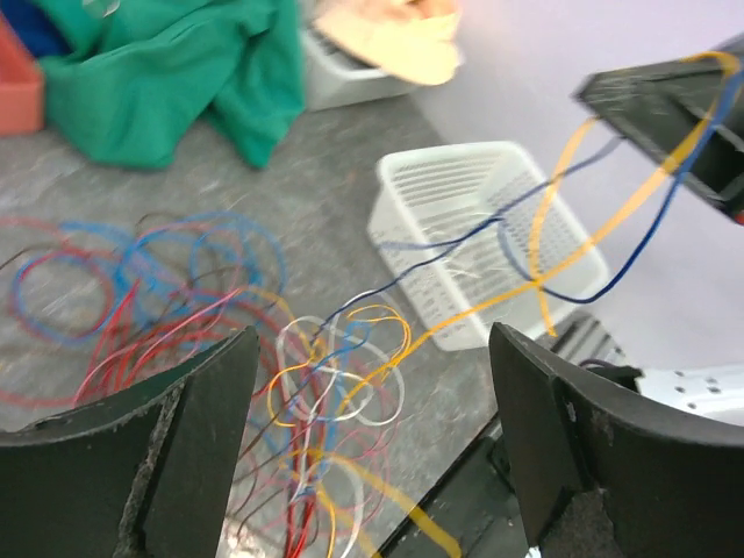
- L/R offset from the fingertips to the orange tray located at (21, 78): 31.1 centimeters left.
- the orange tray depth along approach from the jaw tips: 30.9 centimeters.
- gripper approach distance the green garment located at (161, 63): 36.5 centimeters.
